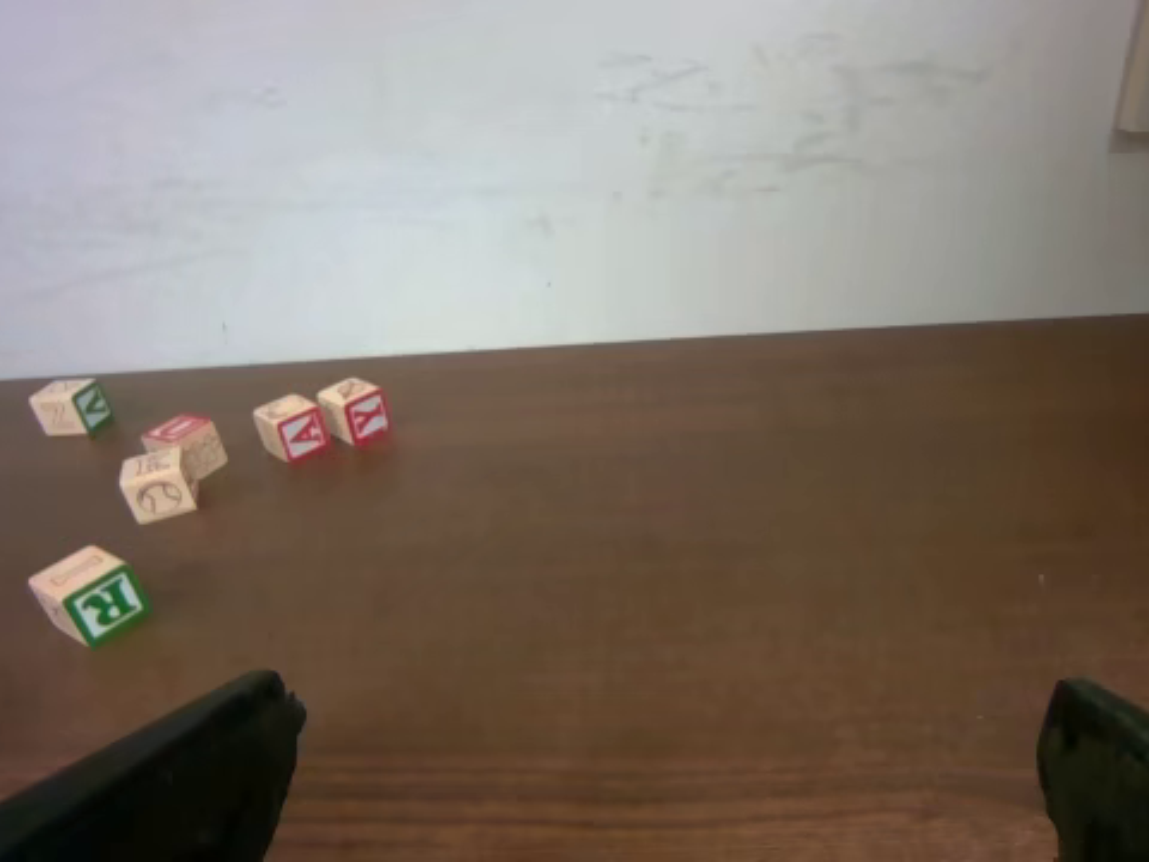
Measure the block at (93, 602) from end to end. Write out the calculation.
True size ≈ 4.3 cm
Edge pixels: (68, 556), (112, 636)
Size in pixels = sqrt((112 - 68)^2 + (636 - 556)^2) = 91 px
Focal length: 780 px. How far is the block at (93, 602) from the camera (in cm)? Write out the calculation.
Distance = focal length * true size / size in pixels = 780 * 4.3 / 91 = 36.9 cm
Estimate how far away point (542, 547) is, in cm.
40.2
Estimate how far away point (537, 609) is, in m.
0.360
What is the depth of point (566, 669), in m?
0.328
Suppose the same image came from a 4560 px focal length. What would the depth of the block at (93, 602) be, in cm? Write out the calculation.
Distance = focal length * true size / size in pixels = 4560 * 4.3 / 91 = 215.5 cm
